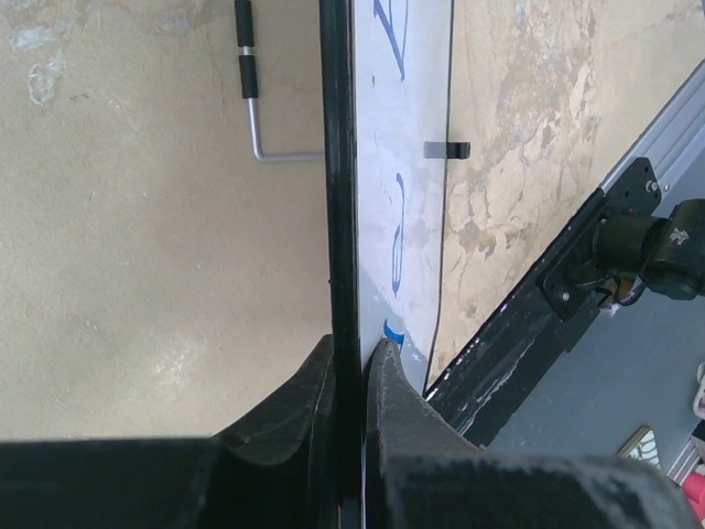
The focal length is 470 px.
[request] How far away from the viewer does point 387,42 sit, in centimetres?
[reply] Approximately 12.9cm.
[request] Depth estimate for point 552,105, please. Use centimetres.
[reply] Around 44.1cm.
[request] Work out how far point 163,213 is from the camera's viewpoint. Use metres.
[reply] Point 163,213 sits about 0.310m away.
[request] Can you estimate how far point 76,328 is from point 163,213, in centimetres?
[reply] Close to 8.9cm.
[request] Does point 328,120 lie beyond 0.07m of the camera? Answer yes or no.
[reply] Yes.
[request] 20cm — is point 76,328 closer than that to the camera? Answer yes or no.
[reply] No.
